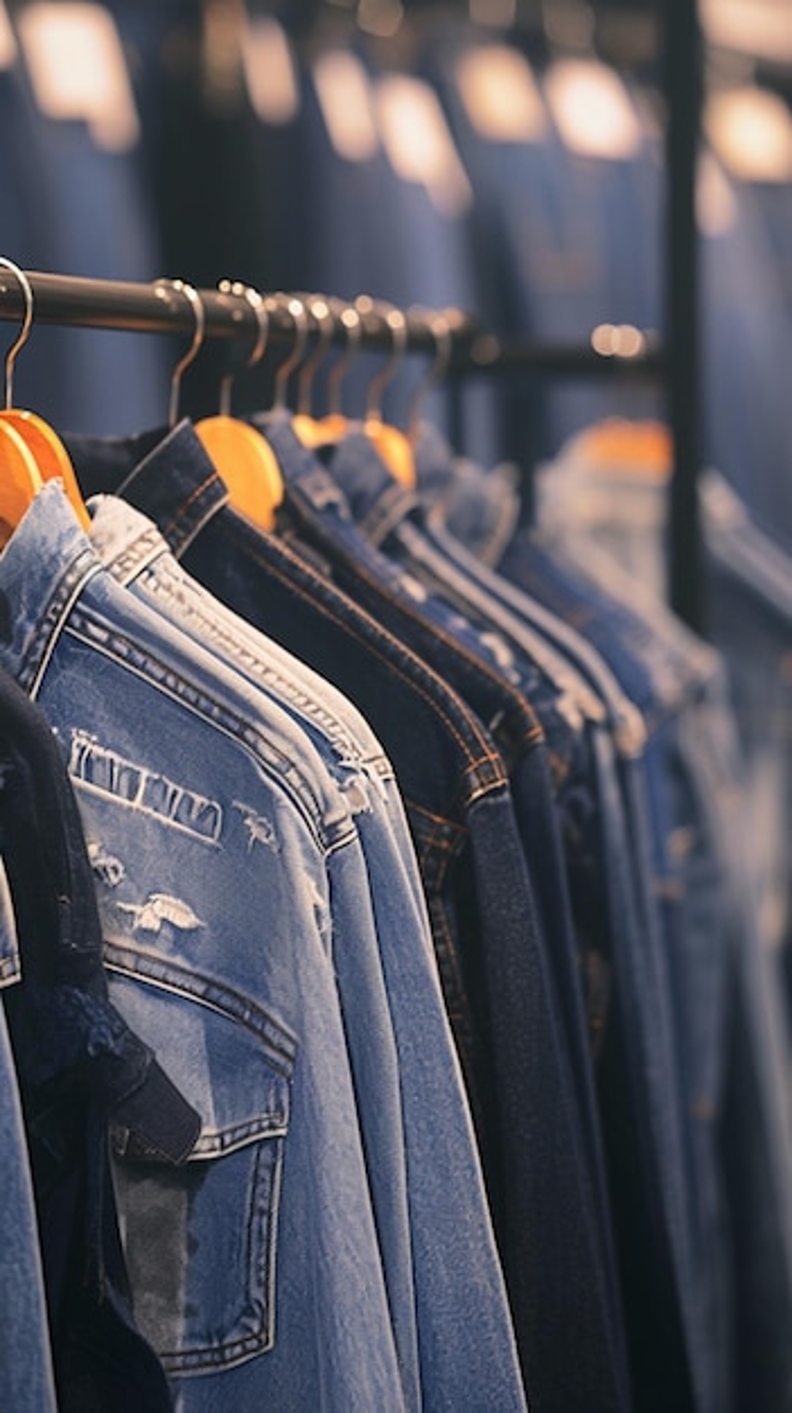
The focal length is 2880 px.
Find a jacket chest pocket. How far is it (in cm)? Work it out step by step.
Location: (215, 1186)
Edges: (197, 978), (206, 1371)
Span in the image = √((206 − 197)² + (1371 − 978)²) = 393 px
True span ≈ 17.6 cm
Distance = focal length × true span / span in the image = 2880 × 17.6 / 393 = 129.0 cm
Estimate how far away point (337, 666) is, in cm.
141.3
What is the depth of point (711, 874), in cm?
192.7
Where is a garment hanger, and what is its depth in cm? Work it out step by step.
Location: (242, 436)
Edges: (235, 281), (260, 529)
Span in the image = √((260 − 235)² + (529 − 281)²) = 249 px
True span ≈ 13.0 cm
Distance = focal length × true span / span in the image = 2880 × 13.0 / 249 = 150.4 cm
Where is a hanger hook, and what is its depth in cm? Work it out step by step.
Location: (195, 339)
Edges: (174, 425), (186, 283)
Span in the image = √((186 − 174)² + (425 − 283)²) = 143 px
True span ≈ 7.1 cm
Distance = focal length × true span / span in the image = 2880 × 7.1 / 143 = 143.0 cm
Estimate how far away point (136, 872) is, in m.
1.29
